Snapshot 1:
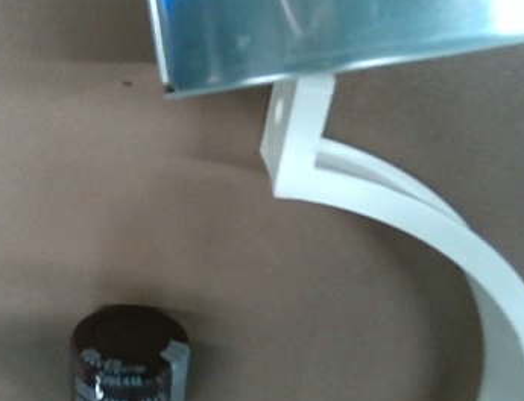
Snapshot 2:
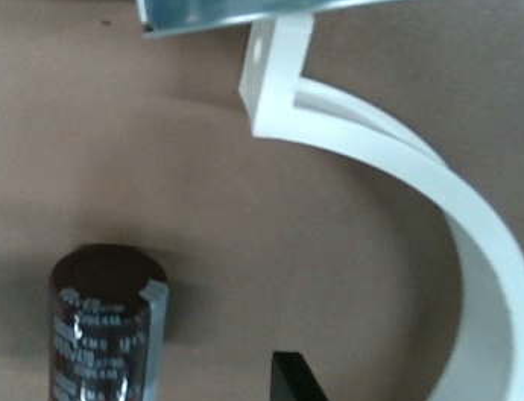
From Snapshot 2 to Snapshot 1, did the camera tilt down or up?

up

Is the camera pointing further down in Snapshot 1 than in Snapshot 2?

no

